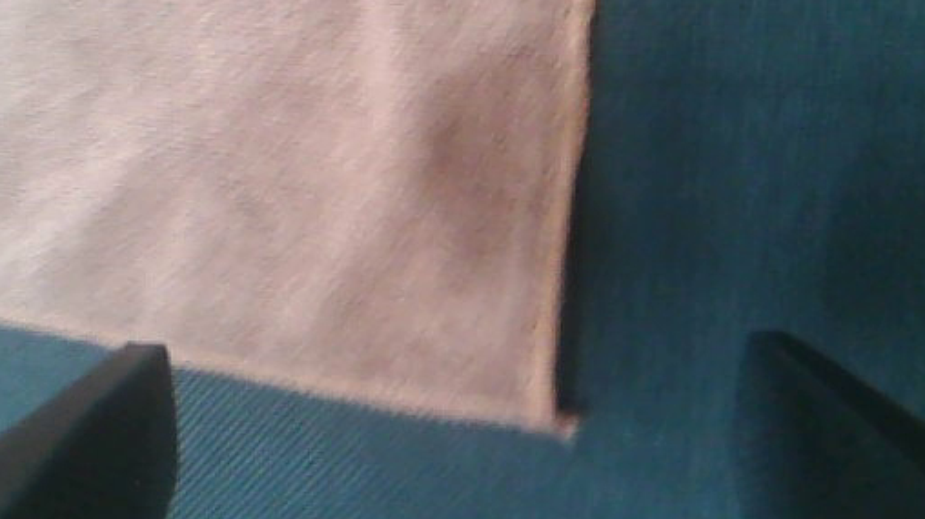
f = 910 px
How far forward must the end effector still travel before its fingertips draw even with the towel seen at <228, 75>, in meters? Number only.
0.080

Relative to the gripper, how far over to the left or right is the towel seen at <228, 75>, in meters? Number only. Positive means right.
-0.043

